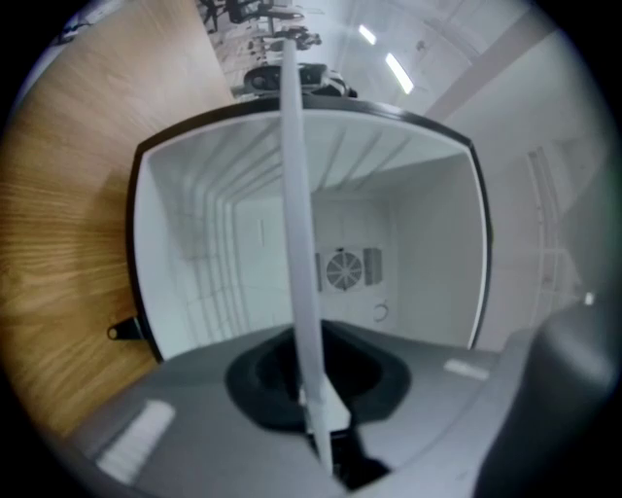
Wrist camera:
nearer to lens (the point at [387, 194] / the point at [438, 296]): the point at [438, 296]
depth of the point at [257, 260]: 11.7 inches
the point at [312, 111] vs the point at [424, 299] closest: the point at [312, 111]
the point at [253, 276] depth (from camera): 11.6 inches
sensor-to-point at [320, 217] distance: 12.1 inches
